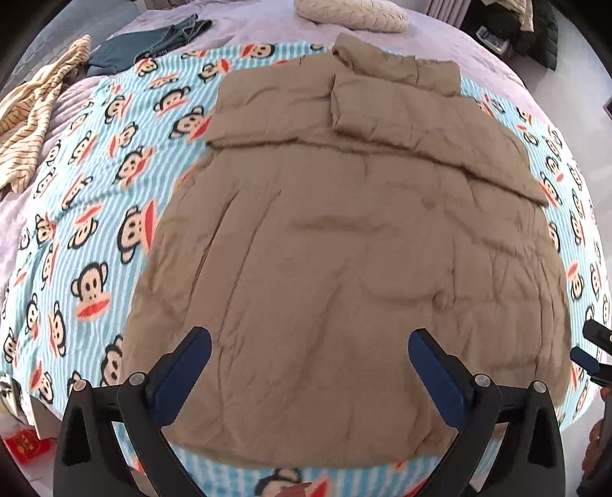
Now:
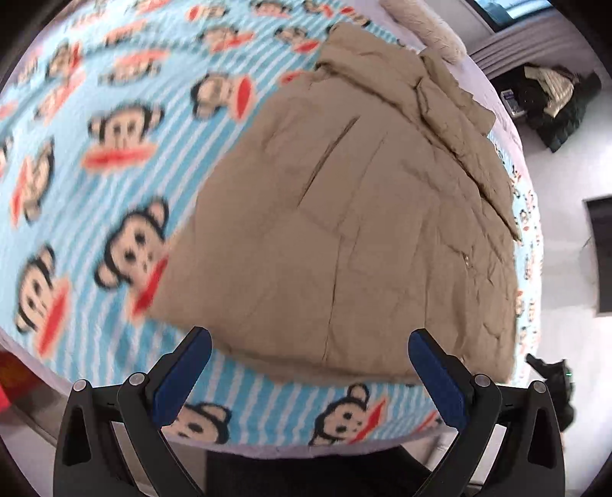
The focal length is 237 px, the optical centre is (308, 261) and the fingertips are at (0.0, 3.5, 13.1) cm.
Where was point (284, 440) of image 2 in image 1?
out of view
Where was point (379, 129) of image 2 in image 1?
[265, 191]
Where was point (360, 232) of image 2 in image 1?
[239, 336]
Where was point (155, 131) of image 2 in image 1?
[106, 281]
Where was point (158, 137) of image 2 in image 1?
[109, 286]
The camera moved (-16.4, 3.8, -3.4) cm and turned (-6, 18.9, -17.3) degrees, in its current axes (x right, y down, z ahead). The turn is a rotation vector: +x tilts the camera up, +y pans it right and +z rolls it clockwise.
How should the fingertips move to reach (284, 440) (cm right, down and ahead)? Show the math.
In image 1: out of view, so can't triangulate
Depth by eye ~ 14.8 cm
Right of the camera ~ -1.9 cm
Down from the camera ~ 14.3 cm
Offset = (right, down, depth) - fingertips = (-1.9, 14.3, 14.8) - (0.0, 3.5, 13.1) = (-1.9, 10.8, 1.7) cm
Would the fingertips close on that exact spot? no
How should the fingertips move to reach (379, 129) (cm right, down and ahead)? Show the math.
In image 1: (265, 191)
Lens distortion: too large to triangulate
Depth by eye ~ 22.6 cm
Right of the camera ~ 7.9 cm
Down from the camera ~ -14.6 cm
Offset = (right, down, depth) - fingertips = (7.9, -14.6, 22.6) - (0.0, 3.5, 13.1) = (7.9, -18.1, 9.5) cm
Would the fingertips close on that exact spot? no
